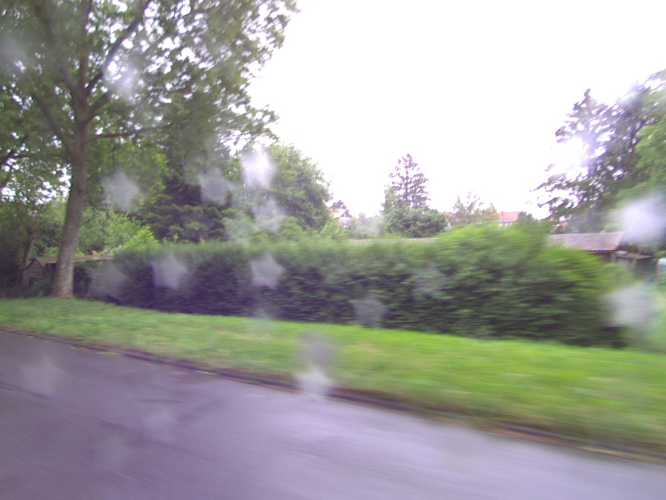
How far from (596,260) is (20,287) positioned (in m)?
30.6

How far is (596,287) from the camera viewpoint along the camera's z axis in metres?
13.2

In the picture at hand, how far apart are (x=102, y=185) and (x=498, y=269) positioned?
783 inches

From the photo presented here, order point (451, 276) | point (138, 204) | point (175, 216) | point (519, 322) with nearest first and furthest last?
1. point (519, 322)
2. point (451, 276)
3. point (138, 204)
4. point (175, 216)

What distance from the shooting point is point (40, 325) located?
10.3 metres

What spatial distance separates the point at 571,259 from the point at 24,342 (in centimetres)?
1213

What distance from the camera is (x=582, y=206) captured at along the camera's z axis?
184ft

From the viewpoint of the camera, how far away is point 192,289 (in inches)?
758

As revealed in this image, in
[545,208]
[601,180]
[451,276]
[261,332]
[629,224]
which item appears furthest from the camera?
[545,208]

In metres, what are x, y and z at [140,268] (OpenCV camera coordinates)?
(-8.22, 0.76, 21.35)

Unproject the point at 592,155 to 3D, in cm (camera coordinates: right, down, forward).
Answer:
(2697, -959, 5898)

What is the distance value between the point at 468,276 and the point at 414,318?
1800mm

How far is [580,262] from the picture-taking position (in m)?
13.1

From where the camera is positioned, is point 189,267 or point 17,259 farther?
point 17,259

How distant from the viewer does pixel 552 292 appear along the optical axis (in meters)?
12.4

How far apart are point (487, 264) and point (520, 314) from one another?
4.56 ft

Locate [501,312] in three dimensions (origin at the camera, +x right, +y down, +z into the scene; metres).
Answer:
(3.90, 1.43, 12.82)

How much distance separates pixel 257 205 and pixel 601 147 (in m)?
40.5

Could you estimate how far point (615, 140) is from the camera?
58.6 meters

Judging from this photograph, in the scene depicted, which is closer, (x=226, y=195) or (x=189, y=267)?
(x=189, y=267)

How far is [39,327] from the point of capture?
10070 mm

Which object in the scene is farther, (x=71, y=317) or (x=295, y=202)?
(x=295, y=202)

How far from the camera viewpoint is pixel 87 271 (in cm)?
2615
